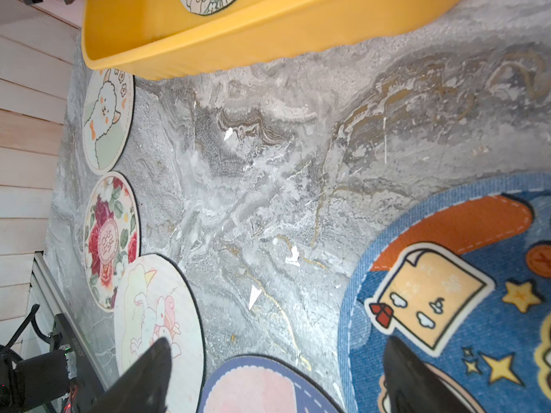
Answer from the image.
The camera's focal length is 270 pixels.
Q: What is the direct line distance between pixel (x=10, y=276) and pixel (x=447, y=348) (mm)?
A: 792 mm.
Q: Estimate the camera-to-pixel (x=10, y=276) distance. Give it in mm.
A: 580 mm.
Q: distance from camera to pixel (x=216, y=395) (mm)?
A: 237 mm.
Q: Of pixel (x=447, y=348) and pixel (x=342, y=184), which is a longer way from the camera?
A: Pixel (x=342, y=184).
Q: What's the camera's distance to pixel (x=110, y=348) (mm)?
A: 369 mm.
